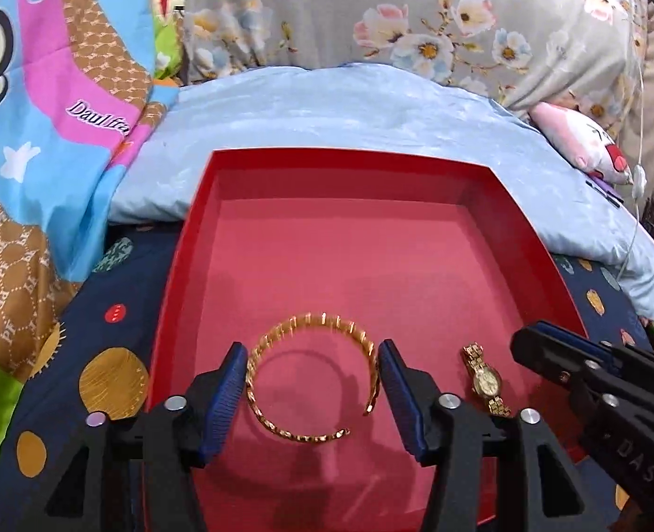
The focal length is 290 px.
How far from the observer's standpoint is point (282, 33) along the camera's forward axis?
704 millimetres

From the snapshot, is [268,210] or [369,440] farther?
[268,210]

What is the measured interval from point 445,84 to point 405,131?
657 millimetres

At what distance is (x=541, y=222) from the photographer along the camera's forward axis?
0.272m

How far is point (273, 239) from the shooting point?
0.684 feet

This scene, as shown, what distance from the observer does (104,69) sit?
27.8 centimetres

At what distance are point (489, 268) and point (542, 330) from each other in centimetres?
10.4

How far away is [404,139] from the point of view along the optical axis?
0.395m

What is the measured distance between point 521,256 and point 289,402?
19.8 cm

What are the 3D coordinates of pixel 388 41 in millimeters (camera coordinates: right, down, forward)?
(214, -737, 723)

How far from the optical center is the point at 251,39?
2.326 ft

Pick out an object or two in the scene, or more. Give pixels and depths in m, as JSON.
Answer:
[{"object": "red box", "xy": [518, 227], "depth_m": 0.195}]

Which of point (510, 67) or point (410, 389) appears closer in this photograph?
point (410, 389)

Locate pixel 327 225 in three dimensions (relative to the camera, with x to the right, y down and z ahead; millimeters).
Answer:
(0, -32, 223)

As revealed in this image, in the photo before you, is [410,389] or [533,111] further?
[533,111]

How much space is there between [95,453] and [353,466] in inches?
4.66

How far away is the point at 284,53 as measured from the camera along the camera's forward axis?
76.7 centimetres

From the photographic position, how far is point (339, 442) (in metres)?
0.128
